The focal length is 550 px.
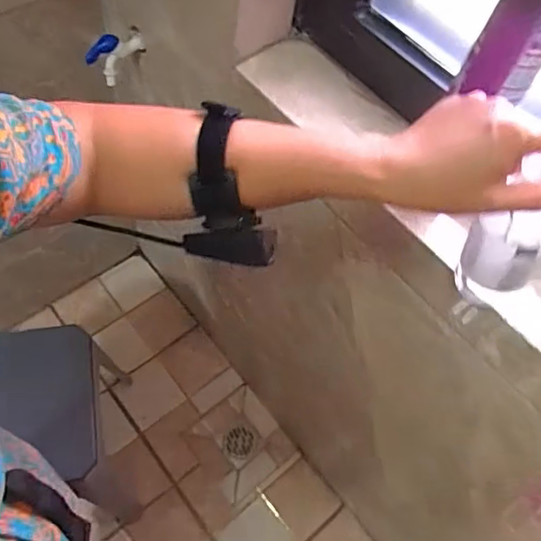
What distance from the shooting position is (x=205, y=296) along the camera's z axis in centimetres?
143.8

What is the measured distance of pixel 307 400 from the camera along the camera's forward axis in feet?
4.04

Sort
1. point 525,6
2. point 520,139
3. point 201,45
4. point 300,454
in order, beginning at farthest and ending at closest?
point 300,454, point 201,45, point 525,6, point 520,139

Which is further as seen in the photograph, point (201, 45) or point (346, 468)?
point (346, 468)

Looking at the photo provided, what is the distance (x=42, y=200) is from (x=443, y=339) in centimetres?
49.4

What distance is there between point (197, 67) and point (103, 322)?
87.7 cm

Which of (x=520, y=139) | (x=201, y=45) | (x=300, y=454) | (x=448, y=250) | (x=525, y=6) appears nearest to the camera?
(x=520, y=139)

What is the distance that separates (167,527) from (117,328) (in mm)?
518

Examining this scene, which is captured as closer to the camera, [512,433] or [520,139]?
[520,139]

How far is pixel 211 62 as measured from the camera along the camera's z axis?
0.81 metres

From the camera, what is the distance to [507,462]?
739 mm

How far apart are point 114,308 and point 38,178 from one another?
122.2cm

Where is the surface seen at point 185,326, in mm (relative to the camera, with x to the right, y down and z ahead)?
(-238, 155, 1523)

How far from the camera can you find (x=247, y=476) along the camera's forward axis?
1.39 metres

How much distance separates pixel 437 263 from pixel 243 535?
1.28m

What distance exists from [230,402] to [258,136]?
4.129 feet

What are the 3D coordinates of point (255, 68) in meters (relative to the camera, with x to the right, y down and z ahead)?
(-0.019, -0.259, 0.695)

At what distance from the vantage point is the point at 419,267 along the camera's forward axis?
63.0 cm

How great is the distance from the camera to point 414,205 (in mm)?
376

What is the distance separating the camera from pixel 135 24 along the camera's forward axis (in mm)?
846

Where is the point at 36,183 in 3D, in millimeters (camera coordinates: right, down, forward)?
(-147, -55, 335)

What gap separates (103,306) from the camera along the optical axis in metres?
1.51

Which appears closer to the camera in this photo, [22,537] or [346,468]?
[22,537]
